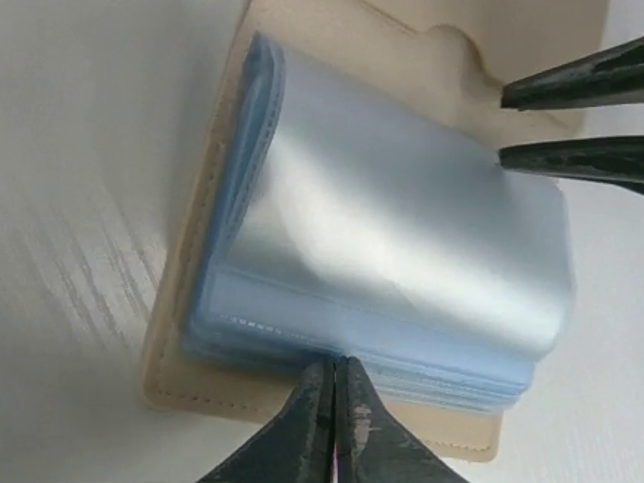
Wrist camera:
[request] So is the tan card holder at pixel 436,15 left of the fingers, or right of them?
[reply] right
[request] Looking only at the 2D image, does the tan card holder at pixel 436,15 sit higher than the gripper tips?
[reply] yes
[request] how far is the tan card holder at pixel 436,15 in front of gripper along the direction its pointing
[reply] approx. 8.7 cm
